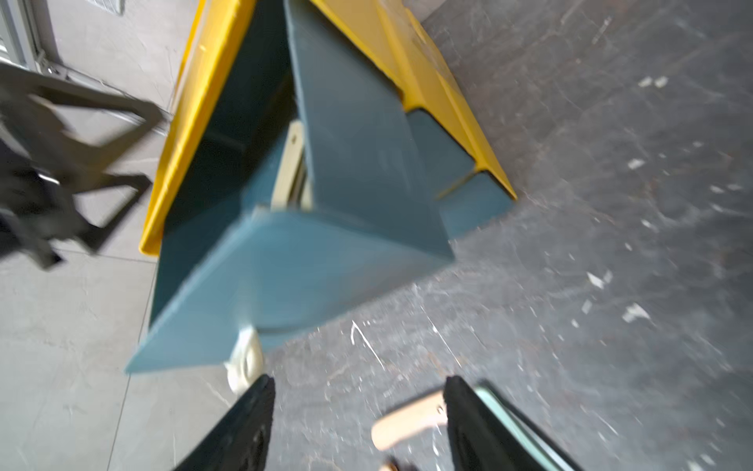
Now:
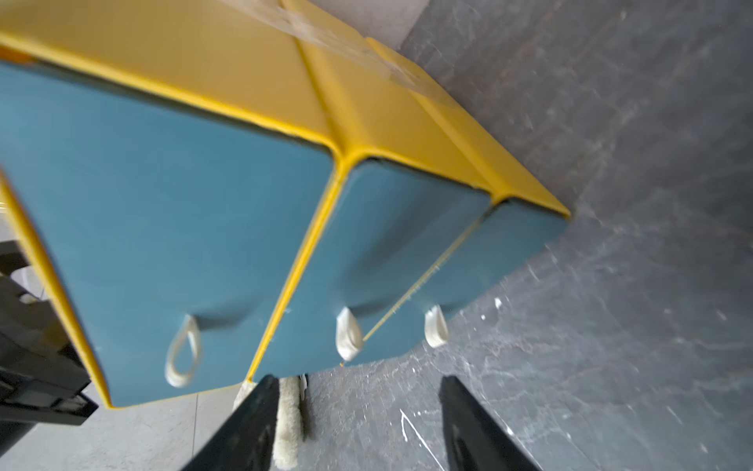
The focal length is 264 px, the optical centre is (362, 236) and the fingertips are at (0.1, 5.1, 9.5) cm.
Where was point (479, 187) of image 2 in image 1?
[470, 154]
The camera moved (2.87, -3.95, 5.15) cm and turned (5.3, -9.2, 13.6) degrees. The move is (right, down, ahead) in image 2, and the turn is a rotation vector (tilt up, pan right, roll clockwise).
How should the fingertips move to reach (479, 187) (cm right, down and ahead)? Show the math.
In image 1: (470, 154)
Lens distortion: small, but non-square pixels can throw off triangulation
Depth by eye ~ 10.8 cm
Right of the camera = (x - centre x) * depth / focal length = (479 - 362) * 10.8 / 264 = 4.8 cm
Down from the camera = (y - centre y) * depth / focal length = (187 - 236) * 10.8 / 264 = -2.0 cm
From the fingertips = (right, down, depth) - fingertips = (4.8, -2.0, 10.8) - (0.1, 5.1, 9.5) = (4.7, -7.1, 1.3) cm
Would closing now pinch that exact spot? no
